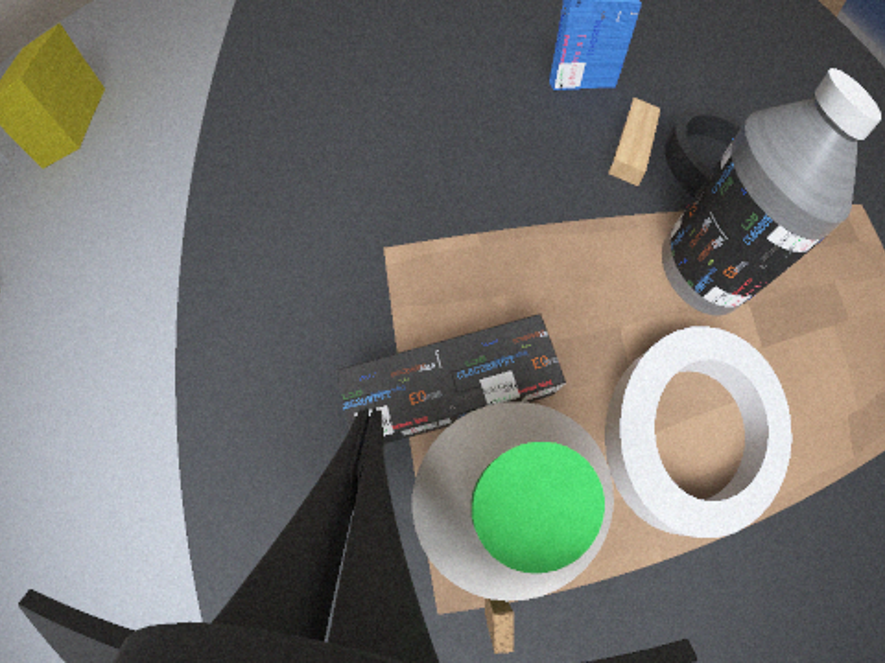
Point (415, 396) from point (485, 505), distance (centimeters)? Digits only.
11.3
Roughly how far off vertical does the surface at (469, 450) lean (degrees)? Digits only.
36
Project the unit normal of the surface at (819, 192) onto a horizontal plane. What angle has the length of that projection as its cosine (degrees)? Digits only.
34
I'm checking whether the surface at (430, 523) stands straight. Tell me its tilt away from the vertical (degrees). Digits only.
36
